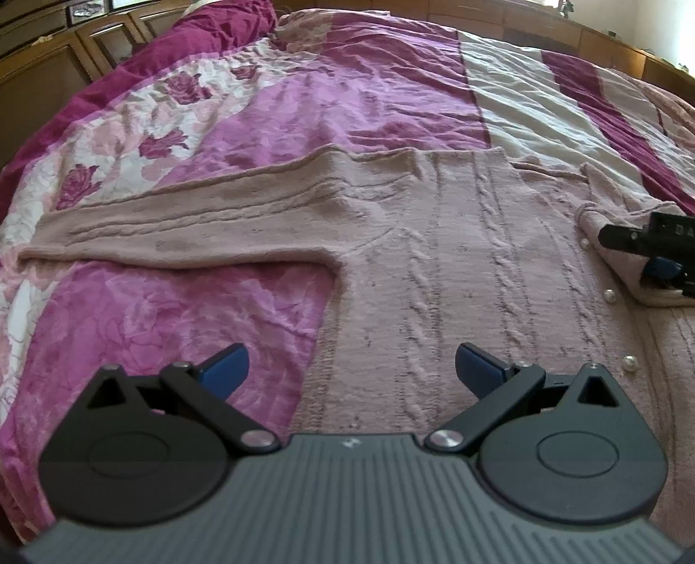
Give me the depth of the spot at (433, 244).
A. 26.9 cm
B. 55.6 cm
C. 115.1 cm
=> A
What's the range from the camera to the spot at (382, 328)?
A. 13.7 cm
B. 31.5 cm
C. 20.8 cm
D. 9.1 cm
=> C
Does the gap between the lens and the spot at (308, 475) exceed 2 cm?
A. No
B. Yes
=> B
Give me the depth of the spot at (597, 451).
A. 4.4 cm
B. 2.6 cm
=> A
